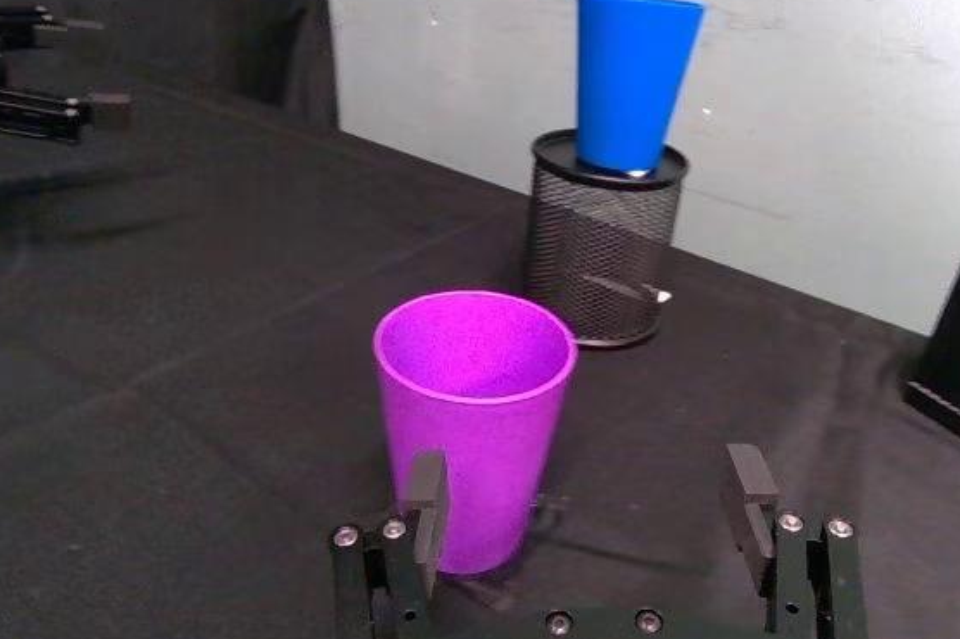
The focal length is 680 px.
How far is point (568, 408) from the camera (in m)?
0.322
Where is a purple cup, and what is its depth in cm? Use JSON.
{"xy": [473, 363], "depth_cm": 25.5}
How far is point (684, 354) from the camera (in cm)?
37.5
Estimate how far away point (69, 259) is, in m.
0.394
